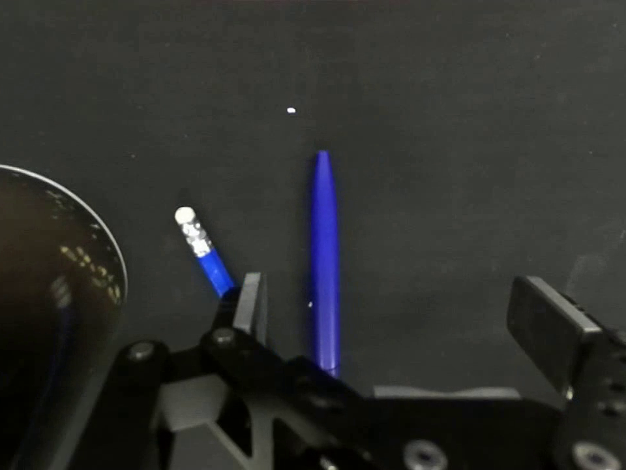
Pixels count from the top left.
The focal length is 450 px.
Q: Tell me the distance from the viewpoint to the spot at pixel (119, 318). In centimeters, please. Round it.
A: 17cm
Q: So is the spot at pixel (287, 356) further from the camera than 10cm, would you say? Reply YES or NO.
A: YES
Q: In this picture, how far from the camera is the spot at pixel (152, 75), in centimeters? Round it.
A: 14cm
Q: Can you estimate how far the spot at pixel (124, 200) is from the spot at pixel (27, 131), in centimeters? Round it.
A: 4cm
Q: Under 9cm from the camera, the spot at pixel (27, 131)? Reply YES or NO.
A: NO
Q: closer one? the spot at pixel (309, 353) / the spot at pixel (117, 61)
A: the spot at pixel (117, 61)
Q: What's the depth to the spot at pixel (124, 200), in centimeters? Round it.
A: 16cm
